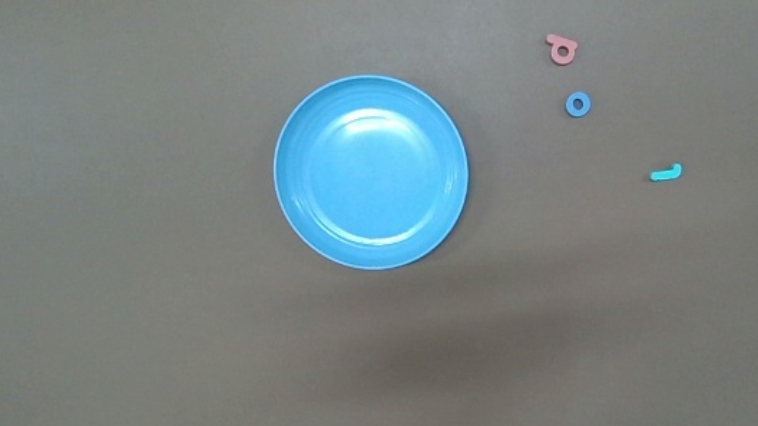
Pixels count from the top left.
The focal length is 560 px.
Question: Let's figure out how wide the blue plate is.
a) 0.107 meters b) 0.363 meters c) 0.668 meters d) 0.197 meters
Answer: d

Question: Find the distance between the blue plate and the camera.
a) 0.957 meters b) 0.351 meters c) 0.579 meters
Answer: c

